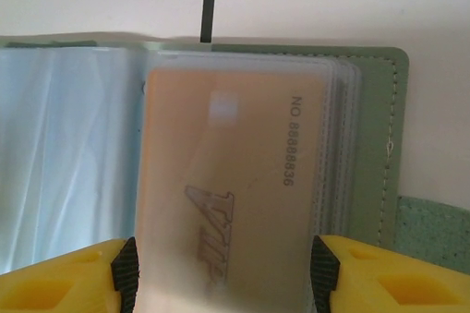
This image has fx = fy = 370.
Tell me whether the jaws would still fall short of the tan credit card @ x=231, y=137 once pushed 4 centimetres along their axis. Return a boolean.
False

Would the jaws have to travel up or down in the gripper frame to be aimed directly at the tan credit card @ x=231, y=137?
Up

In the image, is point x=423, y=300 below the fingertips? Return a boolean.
True

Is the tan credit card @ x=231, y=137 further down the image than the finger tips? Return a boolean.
False

